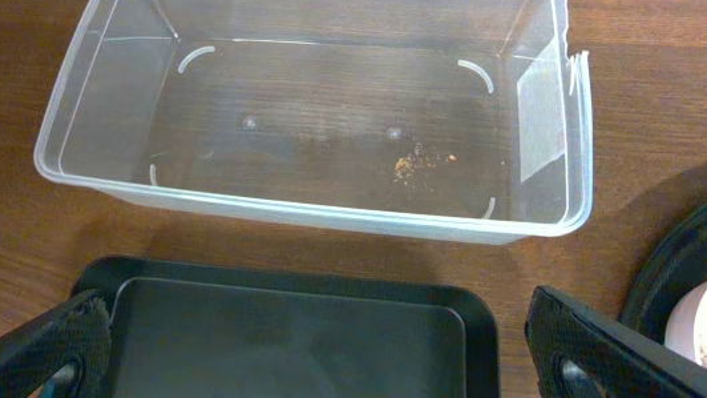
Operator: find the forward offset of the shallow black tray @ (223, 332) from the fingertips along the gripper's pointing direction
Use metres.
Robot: 0.146 m
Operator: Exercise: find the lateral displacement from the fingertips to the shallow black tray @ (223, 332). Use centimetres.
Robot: Left by 6.9 cm
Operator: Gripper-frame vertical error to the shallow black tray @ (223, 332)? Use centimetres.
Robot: Down by 16.9 cm
